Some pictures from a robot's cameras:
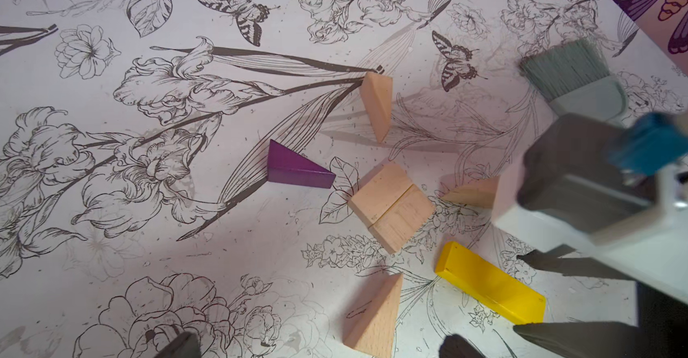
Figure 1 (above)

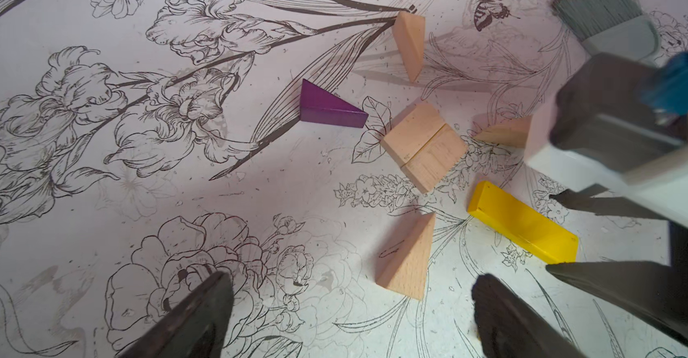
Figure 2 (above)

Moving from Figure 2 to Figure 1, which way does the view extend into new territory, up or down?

up

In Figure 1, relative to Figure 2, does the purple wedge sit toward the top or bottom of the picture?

bottom

